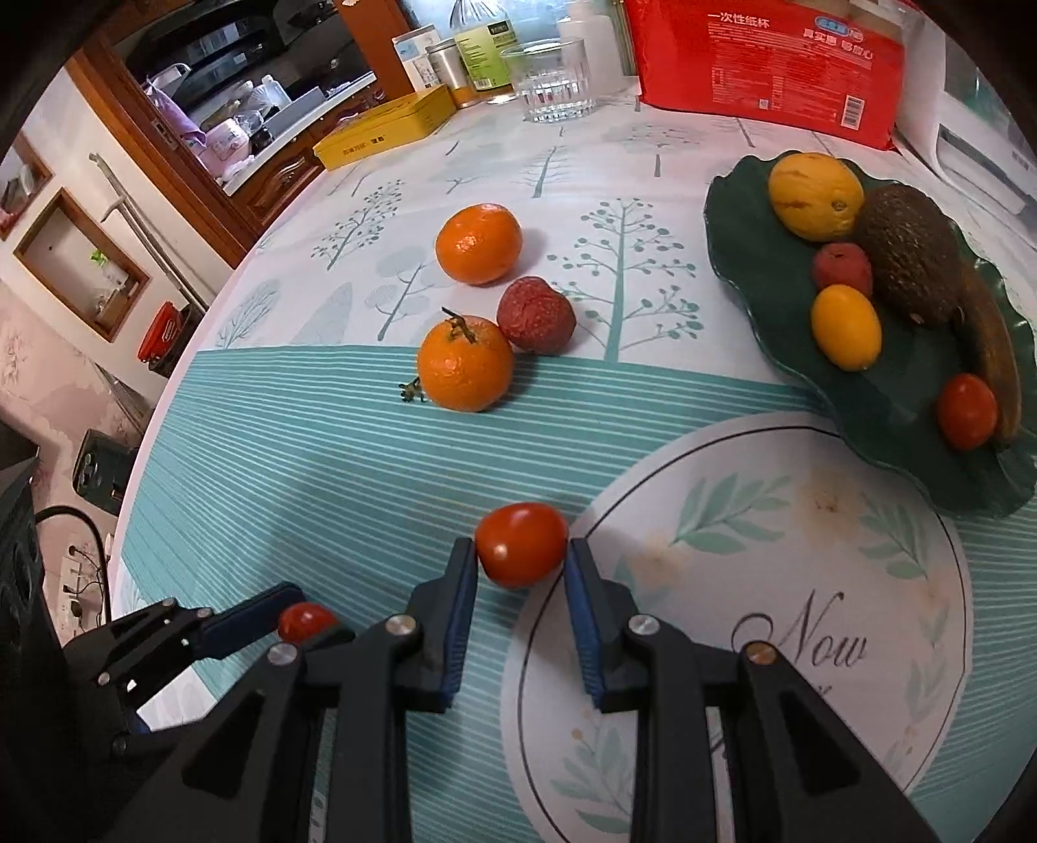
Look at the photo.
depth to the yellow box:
33.1 cm
